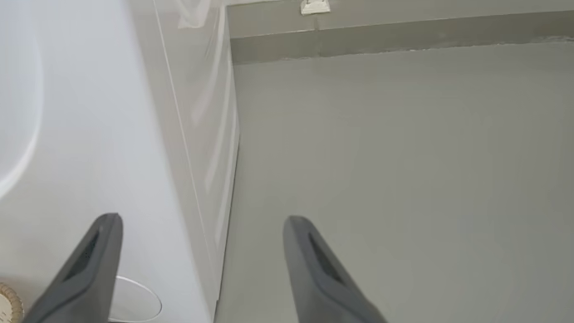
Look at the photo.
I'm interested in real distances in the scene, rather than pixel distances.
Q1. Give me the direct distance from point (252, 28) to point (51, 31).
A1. about 0.809 m

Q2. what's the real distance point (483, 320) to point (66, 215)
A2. about 0.466 m

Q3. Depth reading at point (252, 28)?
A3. about 1.005 m

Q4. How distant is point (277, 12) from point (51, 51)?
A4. about 0.889 m

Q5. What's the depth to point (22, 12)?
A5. about 0.239 m

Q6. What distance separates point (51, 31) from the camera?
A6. about 0.235 m

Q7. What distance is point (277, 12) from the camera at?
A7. about 1.067 m

